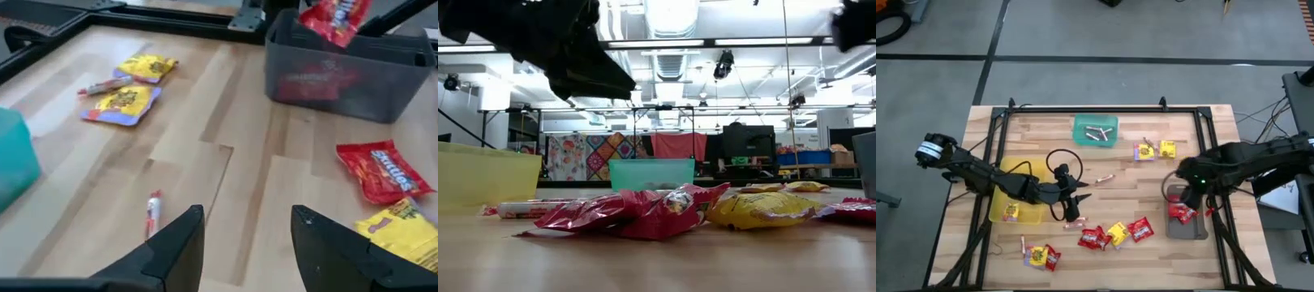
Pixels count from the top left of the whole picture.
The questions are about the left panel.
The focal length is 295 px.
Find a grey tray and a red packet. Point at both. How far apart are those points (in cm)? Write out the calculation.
Grey tray: at (346, 67), depth ≈ 33.9 cm
Red packet: at (338, 16), depth ≈ 31.9 cm
Difference in the image plane ≈ 5.2 cm
Depth difference = 33.9 - 31.9 = 2.0 cm
Straight-line distance = √(difference in the image plane² + depth difference²) = √(5.2² + 2.0²) = 5.6 cm
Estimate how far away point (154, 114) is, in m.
0.380
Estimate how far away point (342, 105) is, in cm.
37.6
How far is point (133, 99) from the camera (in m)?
0.384
